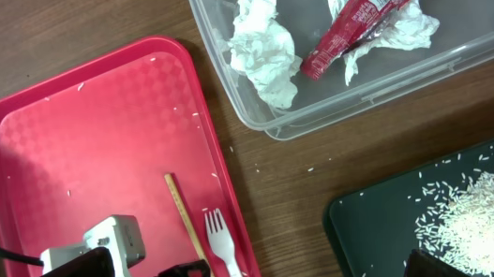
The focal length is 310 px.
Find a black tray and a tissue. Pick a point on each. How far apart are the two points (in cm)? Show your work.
Black tray: at (370, 226), depth ≈ 31.4 cm
Tissue: at (264, 60), depth ≈ 29.5 cm
Gap across the image ≈ 20.0 cm
Depth gap = 31.4 - 29.5 = 1.9 cm
Total distance = sqrt(gap across the image^2 + depth gap^2) = sqrt(20.0^2 + 1.9^2) = 20.1 cm
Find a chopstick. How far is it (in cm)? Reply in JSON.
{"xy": [169, 177], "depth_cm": 34.8}
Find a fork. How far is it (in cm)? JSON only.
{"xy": [218, 233], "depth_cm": 33.2}
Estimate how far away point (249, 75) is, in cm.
29.6
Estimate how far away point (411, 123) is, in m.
0.315
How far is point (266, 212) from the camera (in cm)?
33.2
